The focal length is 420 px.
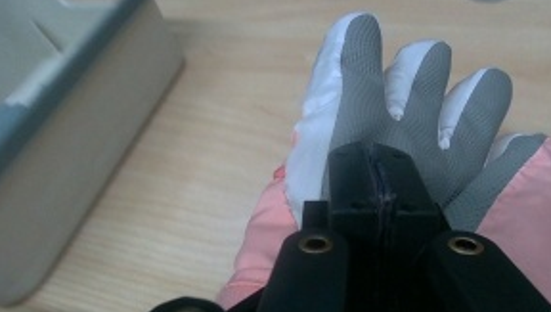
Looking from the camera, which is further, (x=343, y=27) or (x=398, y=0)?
(x=398, y=0)

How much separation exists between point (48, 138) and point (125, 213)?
0.232ft

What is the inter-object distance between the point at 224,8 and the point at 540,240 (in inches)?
15.65

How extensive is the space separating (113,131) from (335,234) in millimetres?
288

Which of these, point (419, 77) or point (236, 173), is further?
point (236, 173)

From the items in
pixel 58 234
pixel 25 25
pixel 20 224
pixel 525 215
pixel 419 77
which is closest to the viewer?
pixel 525 215

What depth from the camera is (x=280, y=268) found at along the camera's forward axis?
0.066 metres

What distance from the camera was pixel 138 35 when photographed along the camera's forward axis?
33.3cm

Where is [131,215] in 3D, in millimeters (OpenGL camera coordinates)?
(-101, -42, -309)

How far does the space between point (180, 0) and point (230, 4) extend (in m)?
0.067

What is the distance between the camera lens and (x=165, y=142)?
344 millimetres

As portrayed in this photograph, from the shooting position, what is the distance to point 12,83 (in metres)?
0.441

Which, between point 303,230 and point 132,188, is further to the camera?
point 132,188

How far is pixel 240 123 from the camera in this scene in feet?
1.090

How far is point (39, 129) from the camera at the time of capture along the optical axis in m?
0.269

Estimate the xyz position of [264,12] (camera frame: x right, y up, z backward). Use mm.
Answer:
(-9, 141, -414)

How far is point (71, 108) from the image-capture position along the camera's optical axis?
0.955 ft

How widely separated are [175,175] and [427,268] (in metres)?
0.268

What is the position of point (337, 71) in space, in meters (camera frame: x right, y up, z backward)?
(0.019, 0.026, -0.125)

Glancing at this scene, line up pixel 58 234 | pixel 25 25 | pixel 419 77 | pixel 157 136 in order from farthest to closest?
pixel 25 25 > pixel 157 136 > pixel 58 234 > pixel 419 77

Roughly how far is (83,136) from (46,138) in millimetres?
28

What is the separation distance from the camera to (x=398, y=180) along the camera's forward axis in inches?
3.33

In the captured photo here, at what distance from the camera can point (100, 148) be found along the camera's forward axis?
0.319m
